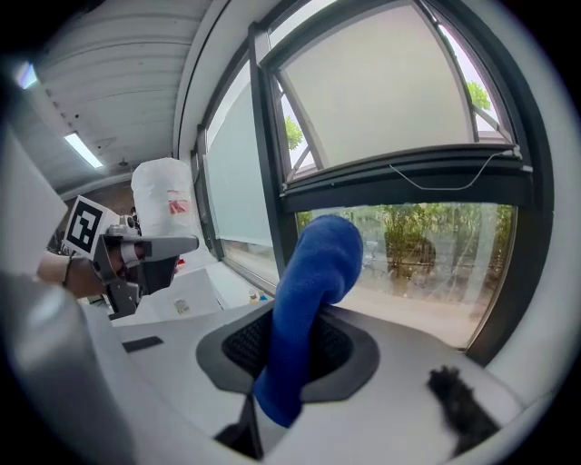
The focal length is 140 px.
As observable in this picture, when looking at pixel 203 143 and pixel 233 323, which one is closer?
pixel 233 323

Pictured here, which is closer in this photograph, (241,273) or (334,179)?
(334,179)

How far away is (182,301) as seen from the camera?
447mm

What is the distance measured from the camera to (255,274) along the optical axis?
4.293 feet

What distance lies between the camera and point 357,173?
0.355 metres

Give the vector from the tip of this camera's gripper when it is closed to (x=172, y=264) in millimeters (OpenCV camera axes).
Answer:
(-177, -5, 60)

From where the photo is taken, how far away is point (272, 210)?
631 millimetres

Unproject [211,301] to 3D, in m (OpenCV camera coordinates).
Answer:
(-0.372, 0.314, 0.531)

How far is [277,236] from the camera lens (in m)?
0.656

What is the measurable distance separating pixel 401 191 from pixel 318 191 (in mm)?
273

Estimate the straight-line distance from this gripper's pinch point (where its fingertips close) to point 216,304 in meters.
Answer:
0.627

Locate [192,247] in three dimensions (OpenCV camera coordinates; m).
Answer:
(-0.145, 0.021, 0.172)

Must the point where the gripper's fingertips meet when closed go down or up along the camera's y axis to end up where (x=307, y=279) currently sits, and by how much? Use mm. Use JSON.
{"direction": "up", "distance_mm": 25}

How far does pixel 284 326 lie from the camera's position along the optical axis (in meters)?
0.069

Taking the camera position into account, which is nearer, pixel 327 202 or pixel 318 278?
pixel 318 278

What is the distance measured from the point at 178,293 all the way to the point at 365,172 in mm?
804

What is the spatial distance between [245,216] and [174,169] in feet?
2.067

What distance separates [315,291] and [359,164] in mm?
401

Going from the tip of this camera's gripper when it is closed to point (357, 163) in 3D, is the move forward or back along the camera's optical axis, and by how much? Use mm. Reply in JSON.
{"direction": "forward", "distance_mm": 247}

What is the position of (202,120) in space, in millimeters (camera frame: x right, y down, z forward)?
(-1332, -1675, 1466)

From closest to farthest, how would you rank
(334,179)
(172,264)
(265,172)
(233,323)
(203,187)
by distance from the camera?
(233,323) < (172,264) < (334,179) < (265,172) < (203,187)

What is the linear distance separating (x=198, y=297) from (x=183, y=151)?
9.999 feet

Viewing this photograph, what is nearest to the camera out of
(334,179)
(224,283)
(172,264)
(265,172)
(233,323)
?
(233,323)

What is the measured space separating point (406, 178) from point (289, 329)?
405mm

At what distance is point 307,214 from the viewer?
0.678 m

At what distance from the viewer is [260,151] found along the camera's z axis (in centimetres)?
59.2

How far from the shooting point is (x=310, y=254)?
0.302ft
